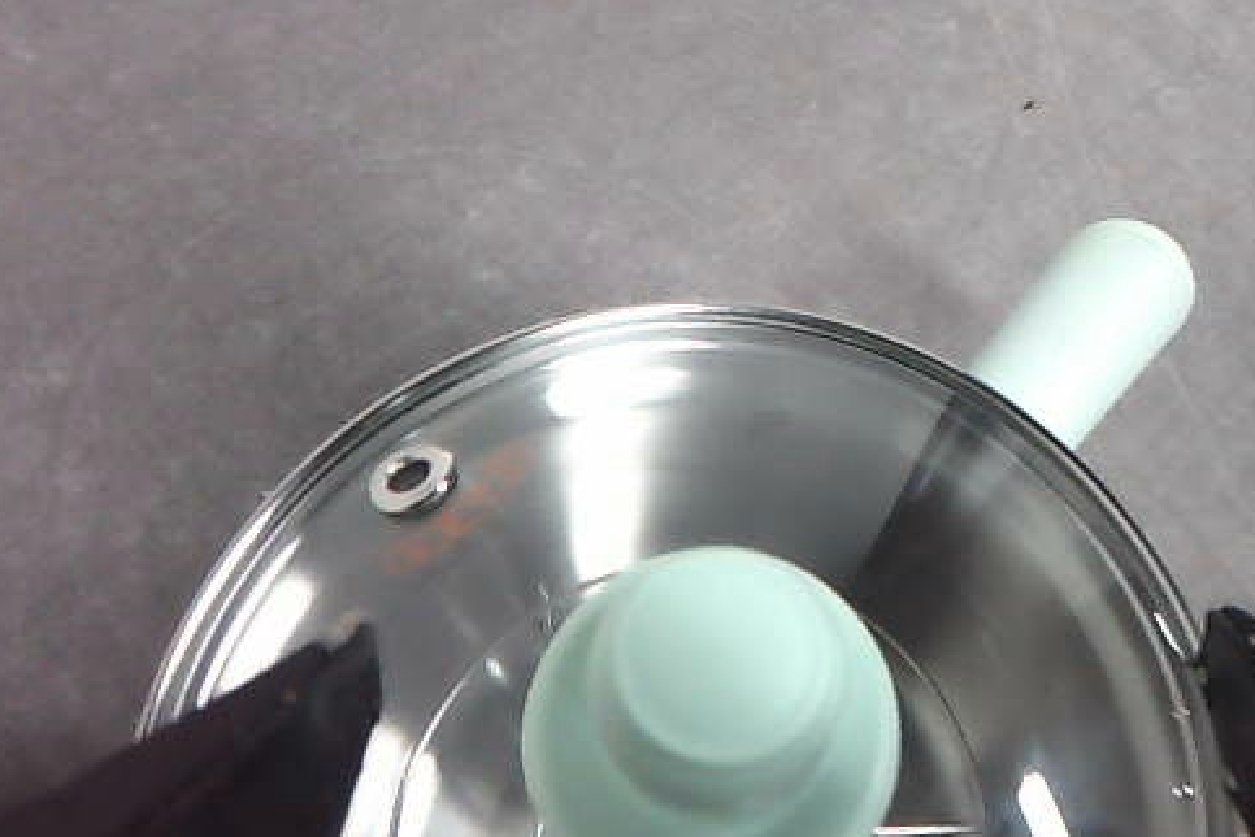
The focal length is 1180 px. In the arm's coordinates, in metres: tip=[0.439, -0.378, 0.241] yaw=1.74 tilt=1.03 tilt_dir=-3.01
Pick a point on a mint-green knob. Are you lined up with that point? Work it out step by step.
Mint-green knob: pixel (708, 729)
Spot straight below the gripper: (796, 711)
Error right in the picture ≈ -0.011 m
Error up in the picture ≈ -0.002 m
Picture right, in the arm's axes = (cos(yaw), sin(yaw)) = (cos(1.74), sin(1.74)) = (-0.168, 0.986)
Picture up, in the arm's axes = (-sin(yaw), cos(yaw)) = (-0.986, -0.168)
Move = error right * picture right + error up * picture up = -0.011 * (-0.168, 0.986) + (-0.002) * (-0.986, -0.168) = (0.004, -0.011) m
Goal = tip + move = (0.439, -0.378) + (0.004, -0.011) = (0.443, -0.389) m
Length of the move = sqrt(0.004^2 + (-0.011)^2) = 0.012 m
Lined up (within 0.02 m)? 0.012 < 0.02, so yes
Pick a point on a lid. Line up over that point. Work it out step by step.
Lid: pixel (1014, 703)
Spot straight below the gripper: (796, 711)
Error right in the picture ≈ 0.039 m
Error up in the picture ≈ 0.025 m
Picture right, in the arm's axes = (cos(yaw), sin(yaw)) = (cos(1.74), sin(1.74)) = (-0.168, 0.986)
Picture up, in the arm's axes = (-sin(yaw), cos(yaw)) = (-0.986, -0.168)
Move = error right * picture right + error up * picture up = 0.039 * (-0.168, 0.986) + 0.025 * (-0.986, -0.168) = (-0.031, 0.034) m
Goal = tip + move = (0.439, -0.378) + (-0.031, 0.034) = (0.408, -0.344) m
Length of the move = sqrt((-0.031)^2 + 0.034^2) = 0.046 m
Lined up before the move (within 0.02 m)? 0.046 >= 0.02, so no
